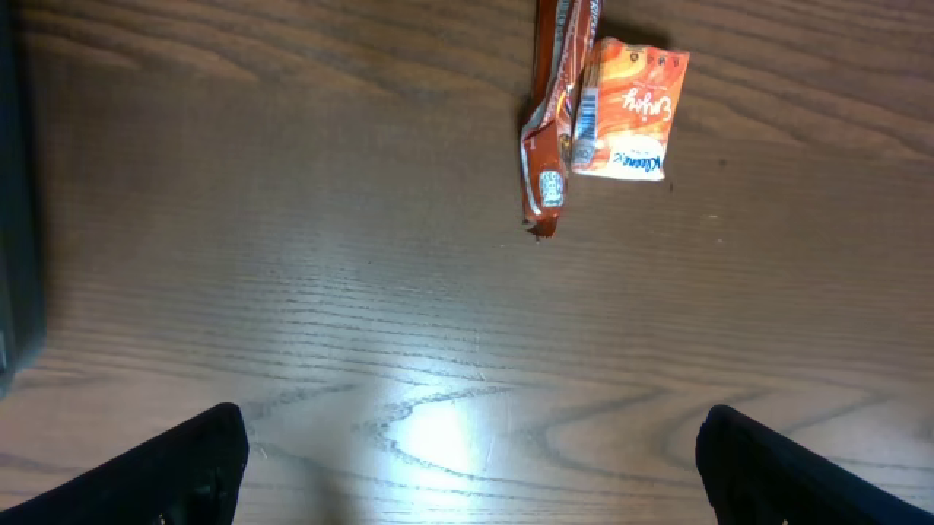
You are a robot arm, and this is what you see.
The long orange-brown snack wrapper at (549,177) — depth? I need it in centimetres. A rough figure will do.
Around 25 centimeters.
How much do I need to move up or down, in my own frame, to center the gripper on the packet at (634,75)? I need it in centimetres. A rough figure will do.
Up by 5 centimeters.
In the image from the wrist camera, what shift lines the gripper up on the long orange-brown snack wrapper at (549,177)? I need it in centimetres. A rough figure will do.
Right by 4 centimeters; up by 0 centimeters.
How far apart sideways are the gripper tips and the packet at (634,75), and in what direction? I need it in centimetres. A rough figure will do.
Right by 9 centimeters.
